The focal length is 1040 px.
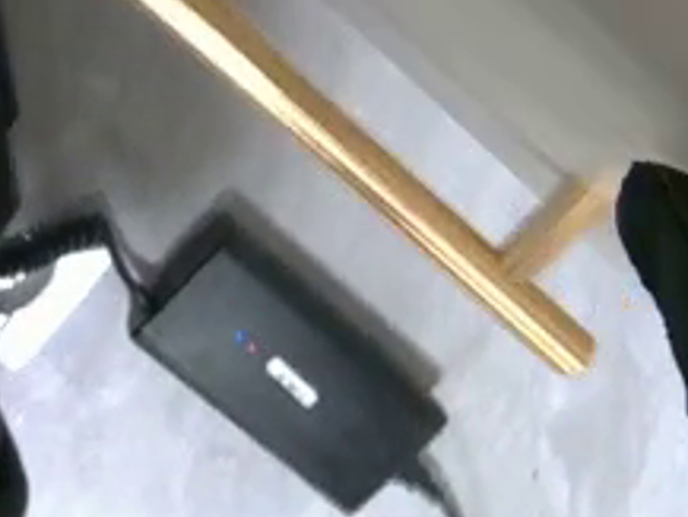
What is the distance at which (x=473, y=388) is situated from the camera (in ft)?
2.399

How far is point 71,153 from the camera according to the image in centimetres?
64.2

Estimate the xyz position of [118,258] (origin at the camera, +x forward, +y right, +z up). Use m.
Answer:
(0.646, -0.144, 0.001)

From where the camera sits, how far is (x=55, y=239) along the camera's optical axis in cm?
63.8

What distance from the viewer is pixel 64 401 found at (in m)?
0.696

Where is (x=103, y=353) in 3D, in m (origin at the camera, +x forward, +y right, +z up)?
(0.681, -0.162, -0.063)

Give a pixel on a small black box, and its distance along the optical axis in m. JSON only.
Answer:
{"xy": [280, 359], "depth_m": 0.691}

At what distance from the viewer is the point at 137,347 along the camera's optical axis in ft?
2.218

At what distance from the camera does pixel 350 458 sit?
72.8 centimetres

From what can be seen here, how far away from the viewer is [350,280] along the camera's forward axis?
692 mm

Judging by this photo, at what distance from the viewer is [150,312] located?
0.666 metres
